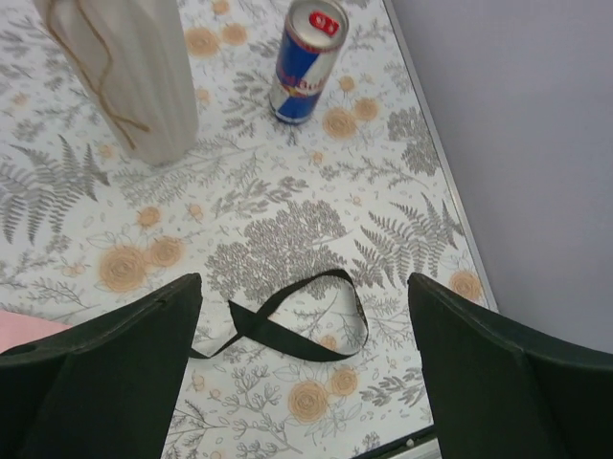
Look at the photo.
### How much approach distance remains between the fingertips and the black ribbon at pixel 252,325? Report lengths in cm. Answer in a sentence.
The axial distance from the jaws to the black ribbon at pixel 252,325 is 8.7 centimetres.

### Is the black ribbon at pixel 252,325 left or right of the gripper, and by how much? Report lengths in cm. Answer in a sentence.
The horizontal offset in the image from the tool tip to the black ribbon at pixel 252,325 is 5.3 centimetres to the left.

### How far must I translate sideways so my jaws align with the can at pixel 316,29? Report lengths in cm. Answer in a sentence.
The side offset from the fingertips to the can at pixel 316,29 works out to 0.8 centimetres to the right.

### Along the approach vector, what's the offset from the TCP to the can at pixel 316,29? Report lengths in cm. Answer in a sentence.
Projected onto the approach axis, the distance from the fingertips to the can at pixel 316,29 comes to 23.8 centimetres.

